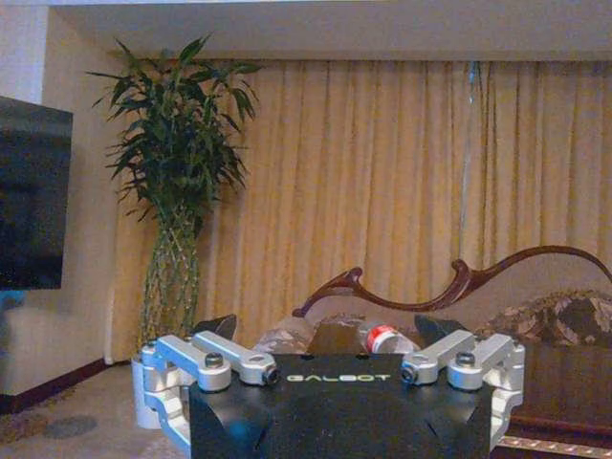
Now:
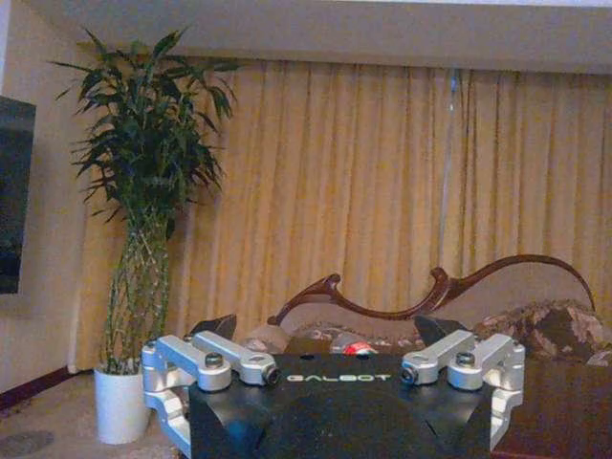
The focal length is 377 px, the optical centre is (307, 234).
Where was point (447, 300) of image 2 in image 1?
[468, 292]
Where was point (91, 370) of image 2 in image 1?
[127, 361]
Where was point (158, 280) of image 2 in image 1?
[188, 275]
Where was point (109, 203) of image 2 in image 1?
[141, 203]
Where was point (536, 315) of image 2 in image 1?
[558, 305]
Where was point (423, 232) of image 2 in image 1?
[443, 225]
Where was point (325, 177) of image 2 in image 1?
[345, 173]
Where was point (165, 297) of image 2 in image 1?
[195, 292]
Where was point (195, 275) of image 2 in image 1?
[221, 271]
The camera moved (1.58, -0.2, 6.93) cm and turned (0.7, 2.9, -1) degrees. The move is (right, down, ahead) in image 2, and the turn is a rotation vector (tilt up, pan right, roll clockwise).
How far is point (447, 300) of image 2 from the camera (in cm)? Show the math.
In image 1: (468, 292)
Lens distortion: small
Without the rotation = (468, 292) rotated by (-0.7, -2.9, 1) degrees = (445, 298)
Shift in x = 445 - 447 = -2 px, too small to triangulate
Estimated depth ≈ 200.2 cm
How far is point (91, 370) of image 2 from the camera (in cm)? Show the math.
In image 1: (127, 361)
Lens distortion: small
Without the rotation = (127, 361) rotated by (-0.7, -2.9, 1) degrees = (100, 366)
Shift in x = 100 - 91 = 9 px, too small to triangulate
Estimated depth ≈ 263.4 cm
